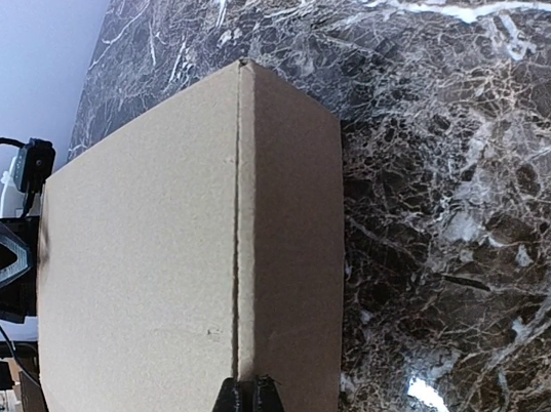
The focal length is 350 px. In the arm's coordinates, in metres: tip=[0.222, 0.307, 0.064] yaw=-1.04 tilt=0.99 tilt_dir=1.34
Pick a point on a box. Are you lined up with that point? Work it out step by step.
Box: at (145, 275)
Going straight down, the gripper lands at: (304, 374)
Error right in the picture: about -0.053 m
Error up in the picture: about 0.034 m
Picture right, in the arm's axes = (cos(yaw), sin(yaw)) = (cos(-1.04), sin(-1.04)) = (0.506, -0.862)
Picture up, in the arm's axes = (-sin(yaw), cos(yaw)) = (0.862, 0.506)
Move = error right * picture right + error up * picture up = -0.053 * (0.506, -0.862) + 0.034 * (0.862, 0.506) = (0.002, 0.063) m
New position = tip + move = (0.222, 0.307) + (0.002, 0.063) = (0.224, 0.370) m
Distance to move = sqrt(0.002^2 + 0.063^2) = 0.063 m
Lined up (within 0.02 m)? 0.063 >= 0.02, so no
